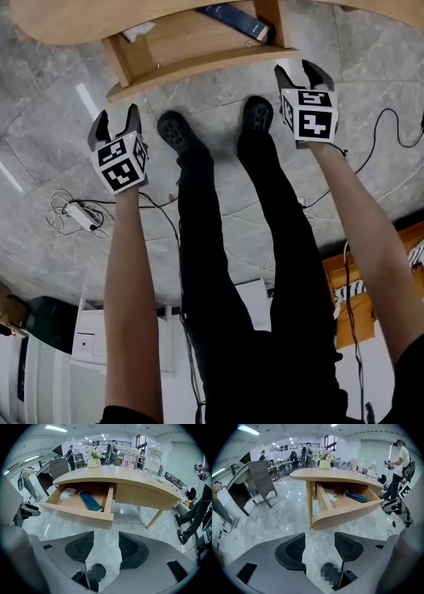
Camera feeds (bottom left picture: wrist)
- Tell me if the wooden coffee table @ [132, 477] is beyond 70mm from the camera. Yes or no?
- Yes
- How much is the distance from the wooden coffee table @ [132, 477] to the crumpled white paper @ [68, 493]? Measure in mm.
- Estimated: 351mm.
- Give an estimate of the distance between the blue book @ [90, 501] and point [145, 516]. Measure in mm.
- Close to 692mm.
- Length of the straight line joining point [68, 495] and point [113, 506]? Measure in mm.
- It's about 527mm.
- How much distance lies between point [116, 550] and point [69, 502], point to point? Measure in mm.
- Roughly 490mm in a straight line.
